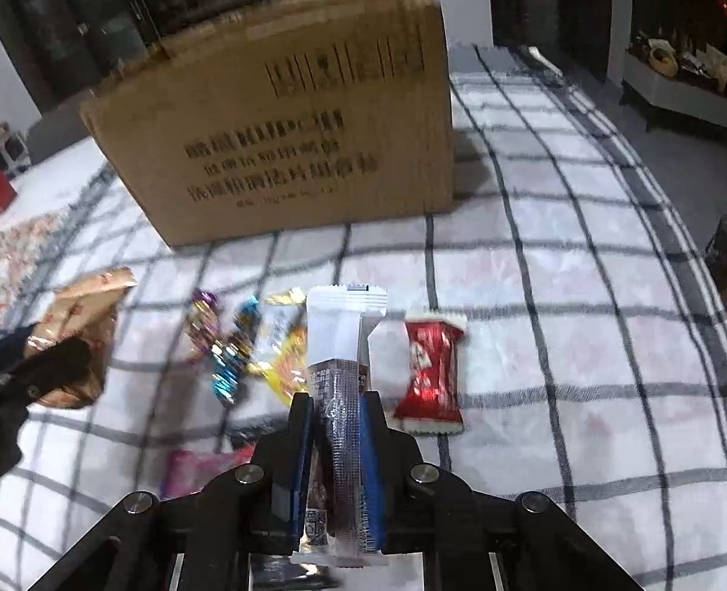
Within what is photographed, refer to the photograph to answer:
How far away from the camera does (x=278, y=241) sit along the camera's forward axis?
10.62 inches

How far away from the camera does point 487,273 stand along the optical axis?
0.729 feet

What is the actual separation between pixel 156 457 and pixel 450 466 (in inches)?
6.58

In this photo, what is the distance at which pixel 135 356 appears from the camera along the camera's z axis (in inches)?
8.95

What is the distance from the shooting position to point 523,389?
0.176 meters

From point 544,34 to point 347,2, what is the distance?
11.043 ft

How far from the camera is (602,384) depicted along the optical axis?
167 millimetres

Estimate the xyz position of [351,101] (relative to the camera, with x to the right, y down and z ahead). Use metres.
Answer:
(-0.005, -0.106, 0.182)

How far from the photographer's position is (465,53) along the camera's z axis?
468 mm

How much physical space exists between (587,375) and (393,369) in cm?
11.0

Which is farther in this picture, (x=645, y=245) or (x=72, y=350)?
(x=645, y=245)

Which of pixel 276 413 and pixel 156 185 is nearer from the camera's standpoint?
pixel 276 413

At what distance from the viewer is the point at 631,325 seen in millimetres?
182

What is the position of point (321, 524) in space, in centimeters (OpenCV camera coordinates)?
(-1.2, 7.3, 10.1)

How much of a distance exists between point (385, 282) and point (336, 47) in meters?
0.141

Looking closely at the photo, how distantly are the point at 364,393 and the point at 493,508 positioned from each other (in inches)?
2.35

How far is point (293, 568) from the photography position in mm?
131

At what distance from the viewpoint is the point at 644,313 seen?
0.604 ft

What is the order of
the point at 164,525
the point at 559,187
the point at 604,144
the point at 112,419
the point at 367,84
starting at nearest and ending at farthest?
1. the point at 164,525
2. the point at 367,84
3. the point at 112,419
4. the point at 559,187
5. the point at 604,144

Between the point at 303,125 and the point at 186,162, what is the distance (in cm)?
8.4

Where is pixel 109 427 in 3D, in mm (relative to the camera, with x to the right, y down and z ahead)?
(-170, 89, 195)

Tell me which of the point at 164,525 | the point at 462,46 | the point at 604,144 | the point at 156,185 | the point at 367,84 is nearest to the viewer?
the point at 164,525

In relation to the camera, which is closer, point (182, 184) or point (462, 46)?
point (182, 184)
